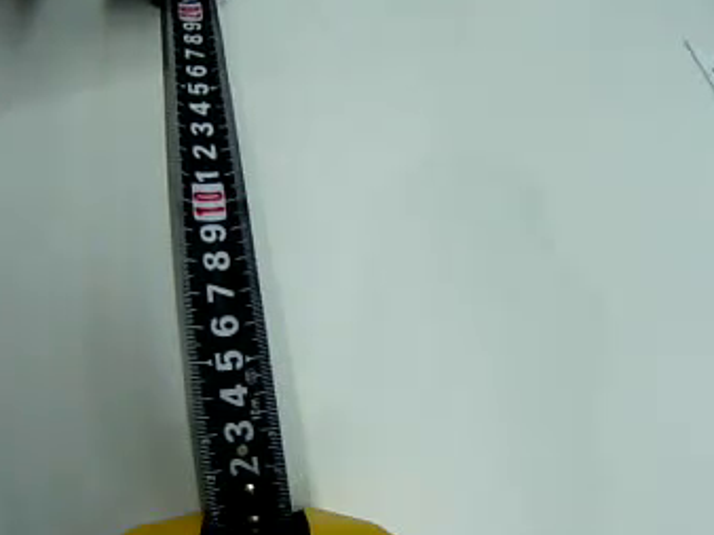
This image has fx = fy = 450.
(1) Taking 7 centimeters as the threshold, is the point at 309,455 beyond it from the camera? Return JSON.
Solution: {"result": true}
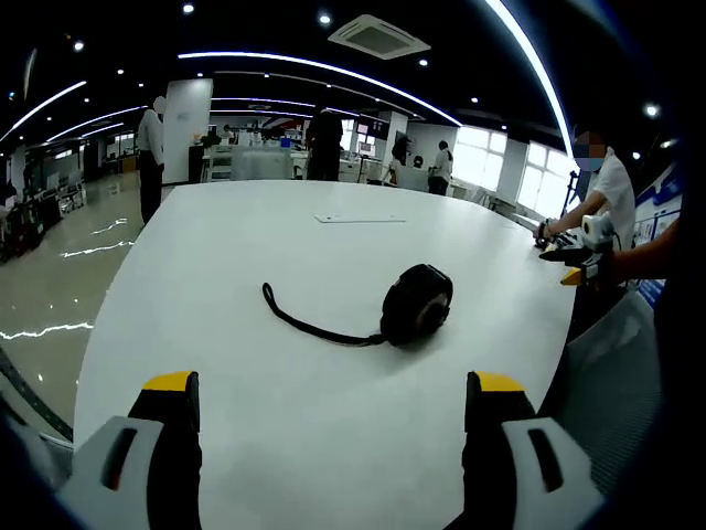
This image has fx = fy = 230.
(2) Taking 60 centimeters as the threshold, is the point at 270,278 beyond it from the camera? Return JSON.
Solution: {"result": false}
